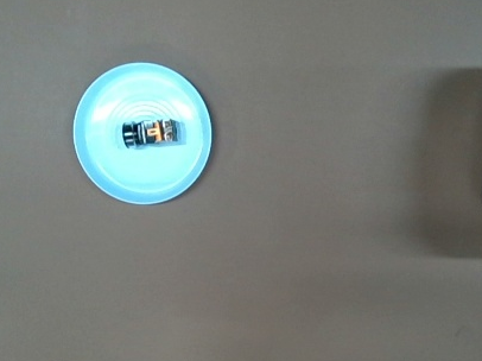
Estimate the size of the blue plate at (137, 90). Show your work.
Actual size: about 18.5 cm
Edges: (142, 63), (142, 203)
Size in the image = 203 - 63 = 140 px
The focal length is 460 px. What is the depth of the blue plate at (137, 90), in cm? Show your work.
Distance = focal length * actual size / size in the image = 460 * 18.5 / 140 = 60.8 cm
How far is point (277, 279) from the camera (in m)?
0.65
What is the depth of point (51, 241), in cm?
65.4
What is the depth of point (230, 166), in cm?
63.2
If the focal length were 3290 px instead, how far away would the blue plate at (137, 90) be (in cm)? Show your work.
Distance = focal length * actual size / size in the image = 3290 * 18.5 / 140 = 434.8 cm
